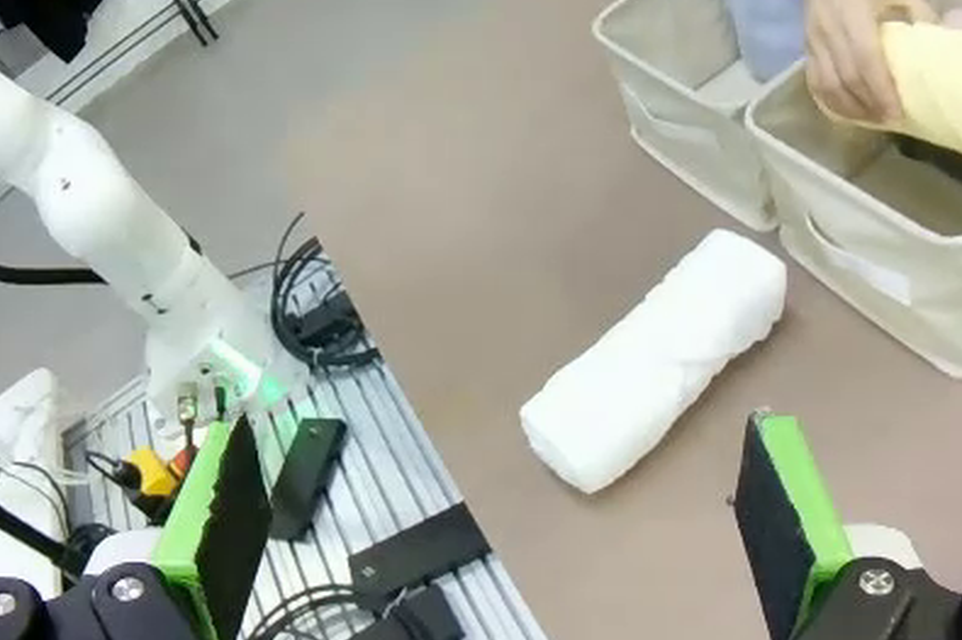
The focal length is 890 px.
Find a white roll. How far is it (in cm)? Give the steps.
Pixel: (610, 407)
Edges: (549, 466), (764, 250)
Apparent size = √((764 - 549)² + (466 - 250)²) = 305 px
True size ≈ 21.9 cm
Depth = focal length × true size / apparent size = 890 × 21.9 / 305 = 63.9 cm
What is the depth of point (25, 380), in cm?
118.9
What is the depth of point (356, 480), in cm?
91.5
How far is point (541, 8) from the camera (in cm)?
115.4
